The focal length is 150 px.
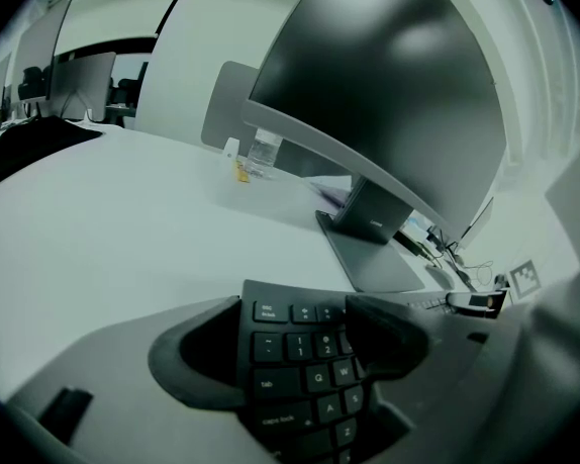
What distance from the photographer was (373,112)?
0.100 metres

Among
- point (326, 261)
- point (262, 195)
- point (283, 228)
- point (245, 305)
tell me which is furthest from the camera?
point (262, 195)

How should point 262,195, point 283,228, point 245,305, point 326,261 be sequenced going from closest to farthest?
point 245,305, point 326,261, point 283,228, point 262,195

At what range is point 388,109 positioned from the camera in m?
0.099

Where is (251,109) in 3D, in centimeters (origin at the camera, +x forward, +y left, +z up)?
(8.8, 2.8, 8.7)

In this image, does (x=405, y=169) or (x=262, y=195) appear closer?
(x=405, y=169)

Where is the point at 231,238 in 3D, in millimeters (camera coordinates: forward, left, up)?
(167, 66, -7)

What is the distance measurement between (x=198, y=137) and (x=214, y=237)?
44.3 cm

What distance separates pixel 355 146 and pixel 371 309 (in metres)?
0.128

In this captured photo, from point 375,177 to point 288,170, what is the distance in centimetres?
33.6

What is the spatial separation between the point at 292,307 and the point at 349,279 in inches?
4.55

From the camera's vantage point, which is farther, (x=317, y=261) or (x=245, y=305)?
(x=317, y=261)

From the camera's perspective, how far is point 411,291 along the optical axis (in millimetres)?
210

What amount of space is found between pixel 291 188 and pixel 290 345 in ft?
1.168

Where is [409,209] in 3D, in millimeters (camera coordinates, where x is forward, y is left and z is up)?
(268, -251, 44)

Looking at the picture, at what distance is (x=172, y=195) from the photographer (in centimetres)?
17.6

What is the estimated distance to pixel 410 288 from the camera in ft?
0.699

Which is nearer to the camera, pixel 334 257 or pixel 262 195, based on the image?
pixel 334 257

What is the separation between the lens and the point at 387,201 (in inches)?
9.67

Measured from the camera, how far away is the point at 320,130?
0.106 m

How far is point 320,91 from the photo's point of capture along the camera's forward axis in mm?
87

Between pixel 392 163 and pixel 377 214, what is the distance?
0.489 feet

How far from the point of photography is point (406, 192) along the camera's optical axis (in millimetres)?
155
